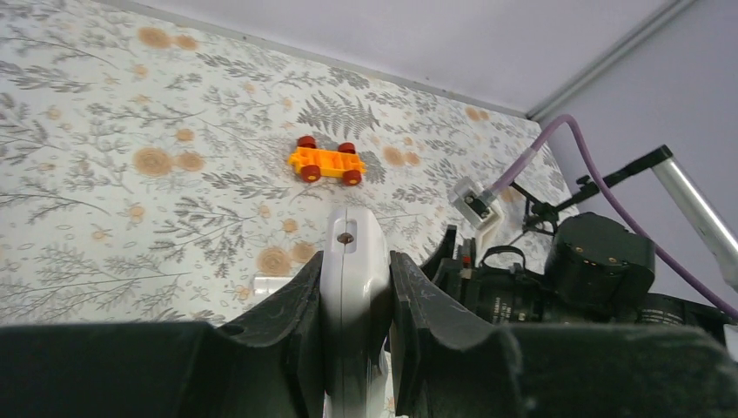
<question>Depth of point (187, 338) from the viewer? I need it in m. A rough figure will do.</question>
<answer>0.03</answer>
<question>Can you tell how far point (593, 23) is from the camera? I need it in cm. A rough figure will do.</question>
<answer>74</answer>
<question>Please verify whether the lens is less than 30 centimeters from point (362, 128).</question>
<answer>no</answer>
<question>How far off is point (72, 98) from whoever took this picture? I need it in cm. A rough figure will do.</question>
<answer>42</answer>
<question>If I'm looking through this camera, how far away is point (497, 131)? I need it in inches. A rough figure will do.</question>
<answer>33</answer>
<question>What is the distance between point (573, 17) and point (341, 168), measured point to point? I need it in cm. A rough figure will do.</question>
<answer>56</answer>
